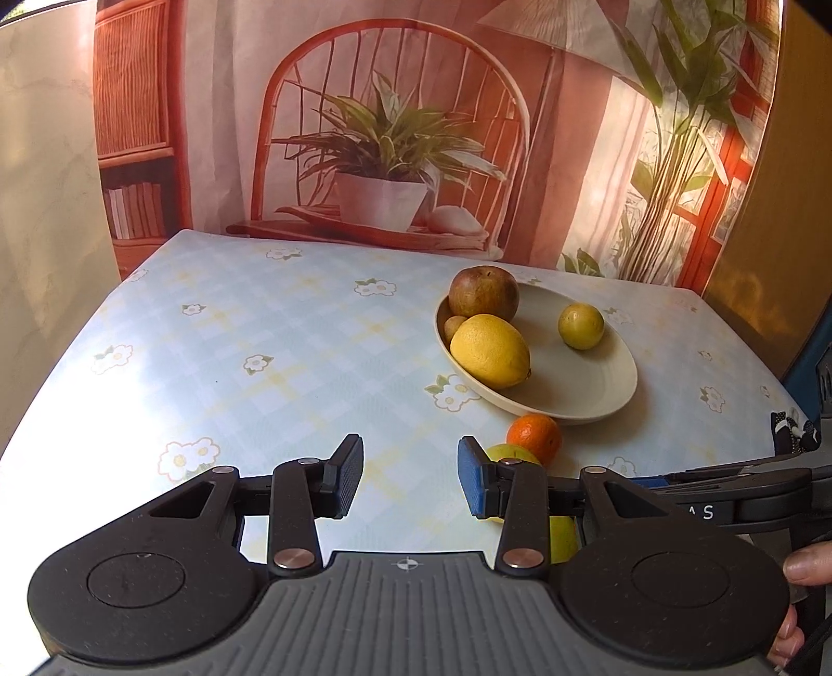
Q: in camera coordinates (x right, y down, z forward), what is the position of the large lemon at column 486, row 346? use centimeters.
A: (5.7, -0.4, 27.9)
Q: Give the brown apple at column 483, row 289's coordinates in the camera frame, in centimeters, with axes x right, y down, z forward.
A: (6.5, -5.3, 32.9)
